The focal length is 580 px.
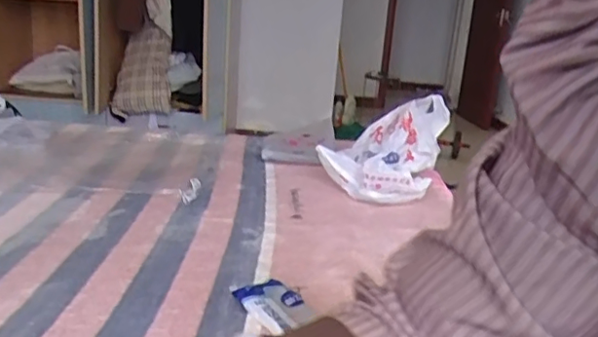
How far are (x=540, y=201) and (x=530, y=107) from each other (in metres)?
0.051

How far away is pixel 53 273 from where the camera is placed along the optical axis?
116.5cm

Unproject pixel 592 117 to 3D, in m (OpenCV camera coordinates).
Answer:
(0.114, -0.020, 0.224)

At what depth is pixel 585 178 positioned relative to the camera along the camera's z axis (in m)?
0.227

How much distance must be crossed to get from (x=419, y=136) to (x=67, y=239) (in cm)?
106.6

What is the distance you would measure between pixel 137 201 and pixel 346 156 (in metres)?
0.683

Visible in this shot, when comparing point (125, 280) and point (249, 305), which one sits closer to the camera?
point (249, 305)

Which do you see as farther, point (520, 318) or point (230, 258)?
point (230, 258)

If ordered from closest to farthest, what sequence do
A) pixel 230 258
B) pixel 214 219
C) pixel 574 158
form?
pixel 574 158, pixel 230 258, pixel 214 219

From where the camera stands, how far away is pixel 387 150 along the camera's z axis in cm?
176.6

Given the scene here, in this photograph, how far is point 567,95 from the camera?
0.743ft

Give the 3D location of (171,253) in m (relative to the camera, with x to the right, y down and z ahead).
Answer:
(-0.283, 0.190, 1.285)

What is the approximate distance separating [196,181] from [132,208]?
0.290m

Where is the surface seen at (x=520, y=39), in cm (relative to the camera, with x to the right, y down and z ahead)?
(9.3, -5.4, 24.3)

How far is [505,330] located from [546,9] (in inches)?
5.72

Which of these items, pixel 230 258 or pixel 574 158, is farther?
pixel 230 258

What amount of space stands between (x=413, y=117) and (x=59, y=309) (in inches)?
47.73

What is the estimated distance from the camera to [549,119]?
23.0cm

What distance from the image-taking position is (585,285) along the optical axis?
259mm

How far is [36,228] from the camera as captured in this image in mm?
1345

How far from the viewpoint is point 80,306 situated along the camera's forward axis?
3.323 feet

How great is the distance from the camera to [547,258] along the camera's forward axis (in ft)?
0.854

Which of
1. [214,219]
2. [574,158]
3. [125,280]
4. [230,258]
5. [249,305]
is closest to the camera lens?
[574,158]
